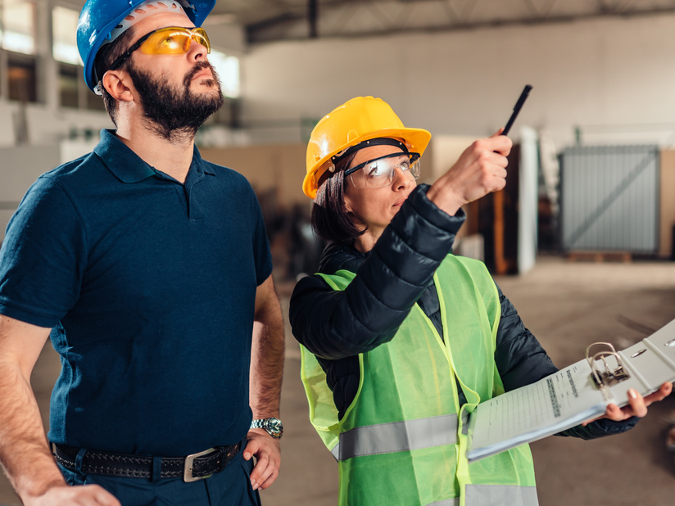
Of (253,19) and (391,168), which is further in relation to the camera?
(253,19)

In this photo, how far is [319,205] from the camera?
6.43 ft

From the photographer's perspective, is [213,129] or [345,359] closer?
[345,359]

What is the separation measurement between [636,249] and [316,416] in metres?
18.1

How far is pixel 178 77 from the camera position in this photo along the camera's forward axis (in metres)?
1.75

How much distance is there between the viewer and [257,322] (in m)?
2.21

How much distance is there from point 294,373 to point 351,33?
18098 mm

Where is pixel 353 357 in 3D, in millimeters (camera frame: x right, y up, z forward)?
(39, -255, 1703)

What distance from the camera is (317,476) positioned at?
486 centimetres

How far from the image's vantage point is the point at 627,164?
1809 cm

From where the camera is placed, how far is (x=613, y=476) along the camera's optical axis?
478 centimetres

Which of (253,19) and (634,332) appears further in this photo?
(253,19)

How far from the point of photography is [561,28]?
69.8ft

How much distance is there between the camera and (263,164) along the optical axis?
15.3 meters

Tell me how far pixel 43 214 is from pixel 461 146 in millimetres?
14194

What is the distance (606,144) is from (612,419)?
20.6 metres

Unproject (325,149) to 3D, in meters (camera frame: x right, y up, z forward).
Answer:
(-0.03, 0.30, 2.02)

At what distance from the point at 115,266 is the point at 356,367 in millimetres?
623

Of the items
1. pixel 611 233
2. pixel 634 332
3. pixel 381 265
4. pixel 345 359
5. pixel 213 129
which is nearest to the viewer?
pixel 381 265

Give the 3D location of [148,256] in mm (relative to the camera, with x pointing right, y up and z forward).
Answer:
(-452, -9, 1651)

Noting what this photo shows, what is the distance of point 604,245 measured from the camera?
18.5 metres

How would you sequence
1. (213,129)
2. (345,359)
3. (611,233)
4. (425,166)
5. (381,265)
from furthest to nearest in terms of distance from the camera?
(213,129)
(611,233)
(425,166)
(345,359)
(381,265)

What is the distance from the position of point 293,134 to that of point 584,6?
33.2 ft
